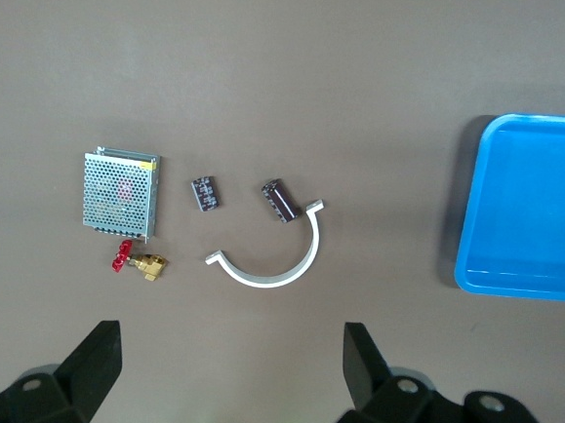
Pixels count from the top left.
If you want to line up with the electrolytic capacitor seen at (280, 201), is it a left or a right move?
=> right
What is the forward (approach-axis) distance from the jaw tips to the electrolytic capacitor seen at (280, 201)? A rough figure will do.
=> roughly 39 cm
